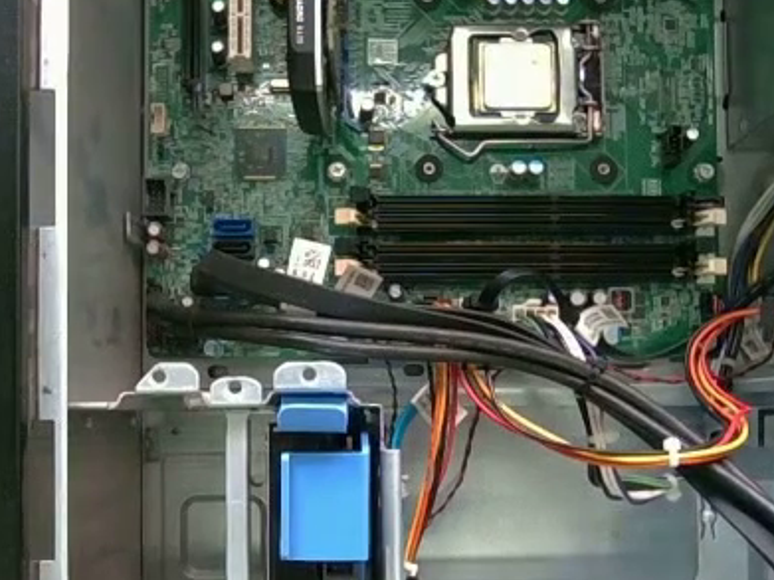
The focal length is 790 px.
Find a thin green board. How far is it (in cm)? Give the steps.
Location: (660, 38)
Endpoints: (149, 106), (713, 94)
Size in pixels = sqrt((713 - 149)^2 + (106 - 94)^2) = 564 px
True size ≈ 24.3 cm
Distance from the camera = focal length * true size / size in pixels = 790 * 24.3 / 564 = 34.0 cm
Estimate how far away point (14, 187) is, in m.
0.17
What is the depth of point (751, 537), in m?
0.24
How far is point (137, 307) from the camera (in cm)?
32.1
